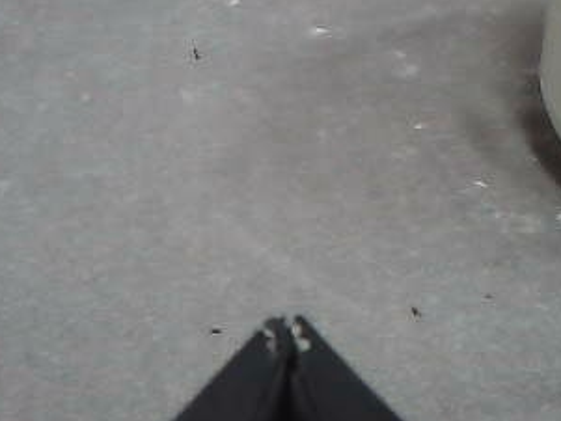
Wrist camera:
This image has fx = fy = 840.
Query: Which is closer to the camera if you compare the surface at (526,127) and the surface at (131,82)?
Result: surface at (526,127)
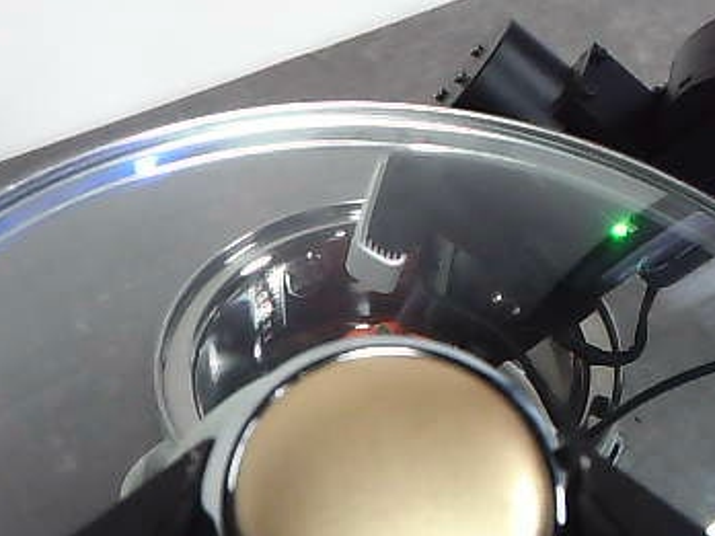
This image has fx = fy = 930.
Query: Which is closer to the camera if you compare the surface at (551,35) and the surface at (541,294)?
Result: surface at (541,294)
